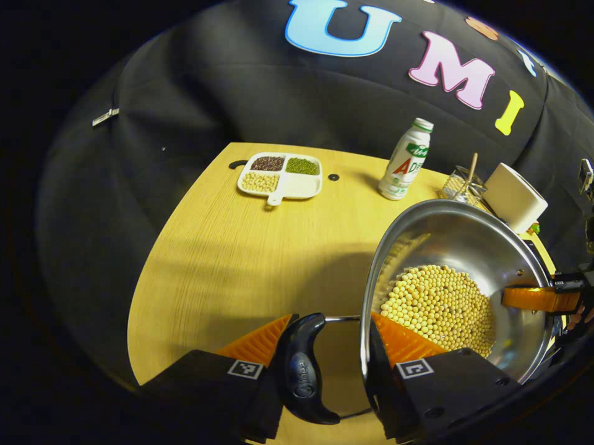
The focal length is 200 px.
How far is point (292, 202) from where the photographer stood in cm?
35.8

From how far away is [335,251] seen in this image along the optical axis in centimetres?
28.7

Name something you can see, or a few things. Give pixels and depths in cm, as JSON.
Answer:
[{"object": "wooden table", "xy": [241, 259], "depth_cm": 26.5}, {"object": "steel pot", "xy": [458, 241], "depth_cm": 18.6}]

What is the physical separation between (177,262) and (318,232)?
8.93 inches

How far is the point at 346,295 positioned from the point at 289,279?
79 mm

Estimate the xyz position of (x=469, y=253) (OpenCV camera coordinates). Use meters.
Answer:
(0.225, 0.046, 0.185)

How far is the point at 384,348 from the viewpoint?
0.08m

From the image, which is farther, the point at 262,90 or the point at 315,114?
the point at 315,114

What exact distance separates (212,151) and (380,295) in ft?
1.91

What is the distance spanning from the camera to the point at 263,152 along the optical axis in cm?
44.6

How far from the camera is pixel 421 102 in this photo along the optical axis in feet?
1.30

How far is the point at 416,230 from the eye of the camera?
173 mm

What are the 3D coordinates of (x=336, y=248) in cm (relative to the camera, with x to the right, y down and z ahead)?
(5.9, 4.5, 29.1)

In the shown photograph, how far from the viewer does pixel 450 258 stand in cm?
19.3

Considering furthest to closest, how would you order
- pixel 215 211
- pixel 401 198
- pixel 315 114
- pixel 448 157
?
pixel 448 157 → pixel 315 114 → pixel 401 198 → pixel 215 211

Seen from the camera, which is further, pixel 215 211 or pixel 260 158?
pixel 260 158

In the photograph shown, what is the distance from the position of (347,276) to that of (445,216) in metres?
0.16

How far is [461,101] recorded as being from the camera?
14.00 inches
